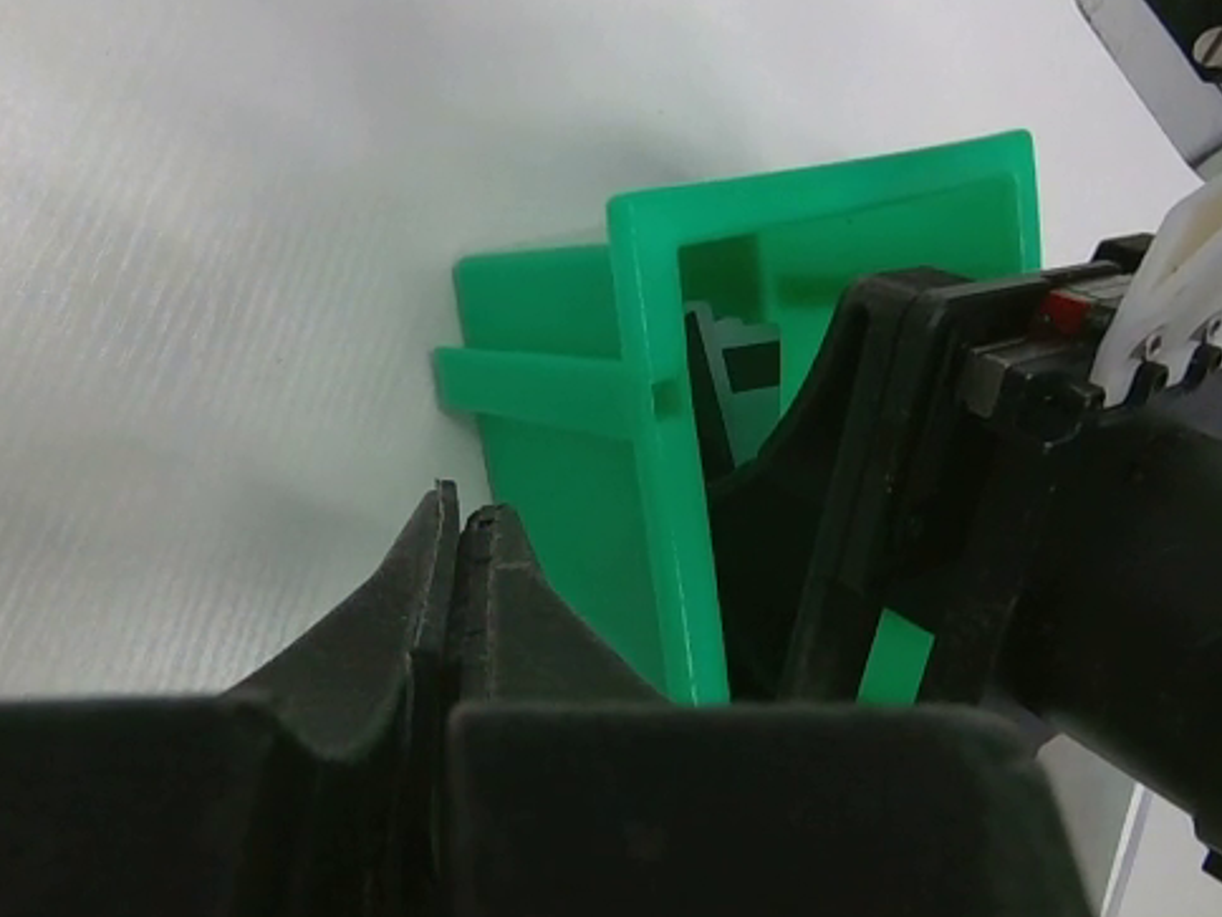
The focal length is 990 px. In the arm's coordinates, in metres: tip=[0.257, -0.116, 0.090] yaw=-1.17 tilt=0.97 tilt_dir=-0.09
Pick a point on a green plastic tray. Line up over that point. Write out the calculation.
Green plastic tray: pixel (569, 370)
Going straight down, the gripper lands at: (288, 470)
Error right in the image ≈ 0.032 m
Error up in the image ≈ 0.022 m
Image right, in the arm's axes = (cos(yaw), sin(yaw)) = (cos(-1.17), sin(-1.17)) = (0.390, -0.921)
Image up, in the arm's axes = (-sin(yaw), cos(yaw)) = (0.921, 0.390)
Move = error right · image right + error up · image up = 0.032 · (0.390, -0.921) + 0.022 · (0.921, 0.390) = (0.033, -0.021) m
Target = tip + move = (0.257, -0.116) + (0.033, -0.021) = (0.290, -0.137) m
Length of the move = √(0.033² + (-0.021)²) = 0.039 m
Lined up to begin with (within 0.02 m)? 0.039 ≥ 0.02, so no
